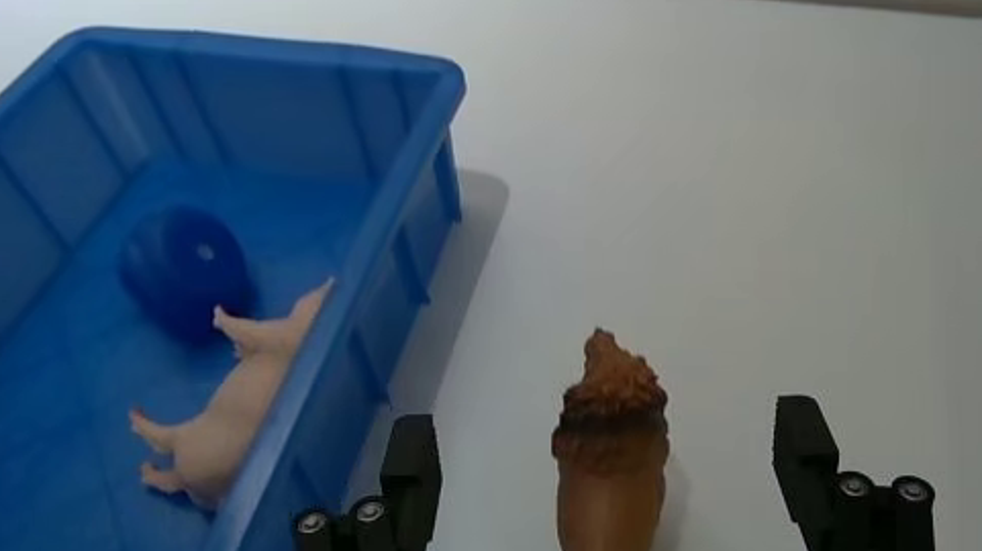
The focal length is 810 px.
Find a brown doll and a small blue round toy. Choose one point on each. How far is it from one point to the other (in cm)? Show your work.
Brown doll: pixel (611, 435), depth ≈ 22.3 cm
Small blue round toy: pixel (180, 262), depth ≈ 29.1 cm
Difference in the image plane ≈ 16.0 cm
Depth difference = 29.1 - 22.3 = 6.8 cm
Total distance = √(difference in the image plane² + depth difference²) = √(16.0² + 6.8²) = 17.4 cm
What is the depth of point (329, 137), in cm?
35.2
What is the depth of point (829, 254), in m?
0.344
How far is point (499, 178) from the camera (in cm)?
37.7
